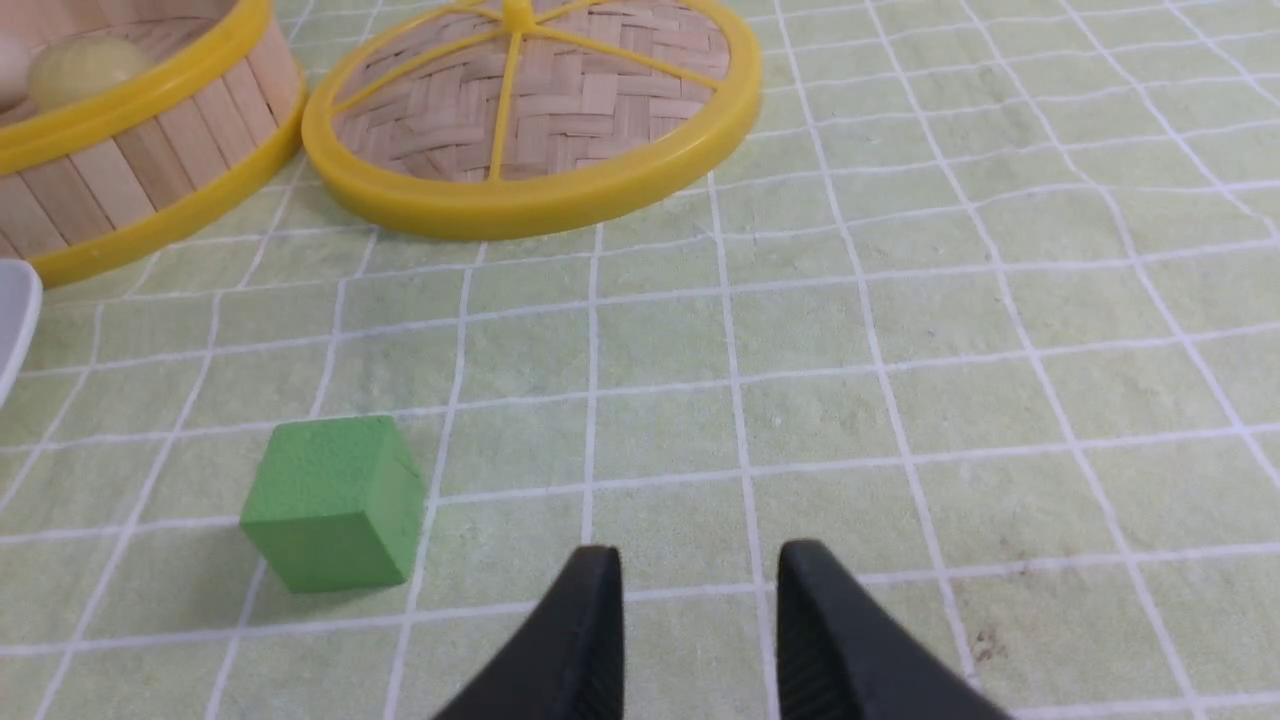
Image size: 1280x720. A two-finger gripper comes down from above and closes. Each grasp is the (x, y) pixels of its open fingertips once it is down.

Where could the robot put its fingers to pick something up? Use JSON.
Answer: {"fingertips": [[238, 540], [466, 508]]}

